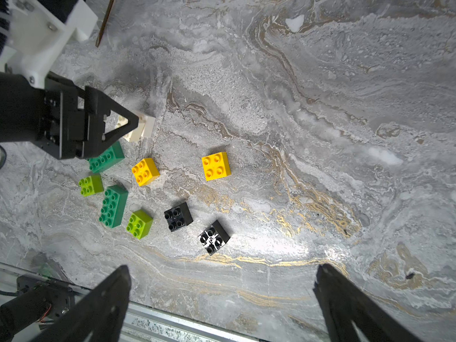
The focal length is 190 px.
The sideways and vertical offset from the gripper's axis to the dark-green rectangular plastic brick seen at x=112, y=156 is 19.7 cm to the left and 4.2 cm down.
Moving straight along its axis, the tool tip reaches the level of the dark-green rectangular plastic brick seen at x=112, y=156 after 23.6 cm.
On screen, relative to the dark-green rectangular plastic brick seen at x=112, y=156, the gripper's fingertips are lower.
